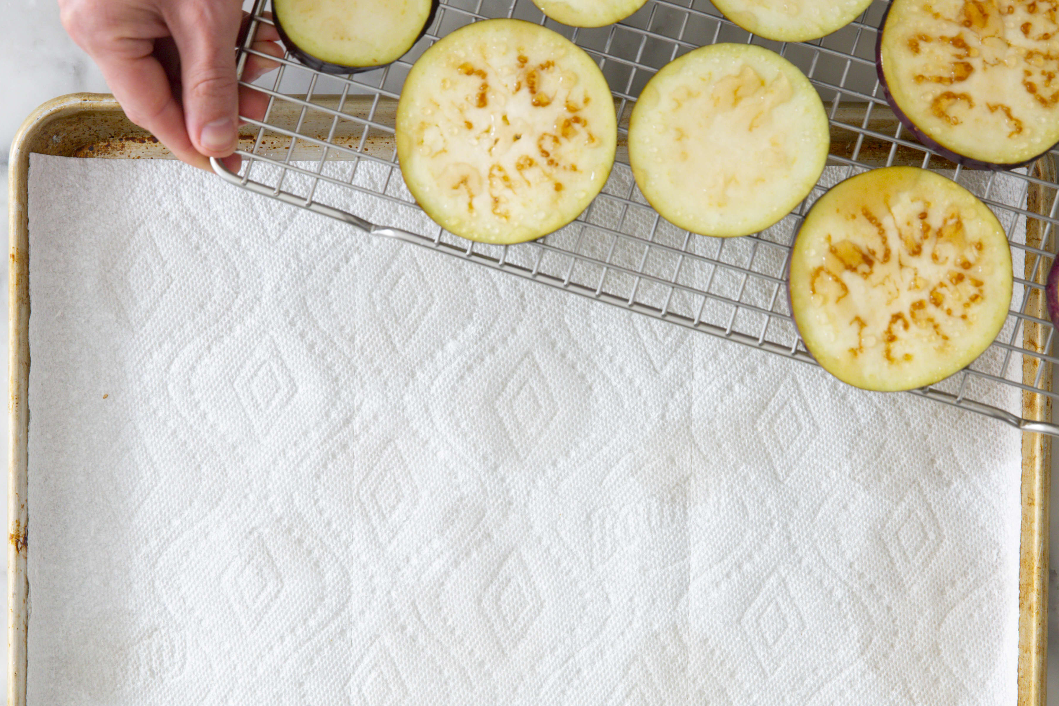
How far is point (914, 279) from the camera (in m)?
0.97
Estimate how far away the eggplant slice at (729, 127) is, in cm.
96.7
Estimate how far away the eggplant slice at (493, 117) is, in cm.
96.5
